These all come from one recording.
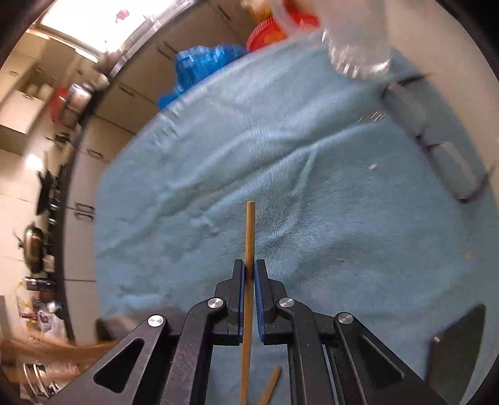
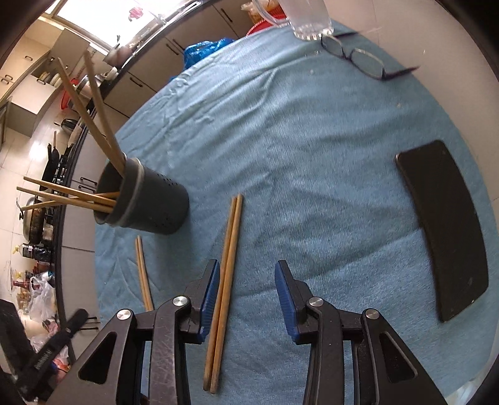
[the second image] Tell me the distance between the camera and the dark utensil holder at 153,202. approx. 7.3in
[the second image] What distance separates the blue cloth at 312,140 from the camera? approx. 7.1in
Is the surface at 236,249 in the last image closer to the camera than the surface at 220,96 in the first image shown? yes
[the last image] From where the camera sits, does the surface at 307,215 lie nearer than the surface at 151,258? yes
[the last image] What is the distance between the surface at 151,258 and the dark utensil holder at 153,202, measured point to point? approx. 4.2in
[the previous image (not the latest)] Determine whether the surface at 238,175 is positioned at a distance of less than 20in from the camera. yes
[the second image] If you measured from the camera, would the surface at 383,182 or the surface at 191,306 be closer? the surface at 191,306
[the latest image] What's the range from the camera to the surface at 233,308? approx. 7.0in
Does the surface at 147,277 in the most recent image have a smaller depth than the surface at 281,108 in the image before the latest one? no
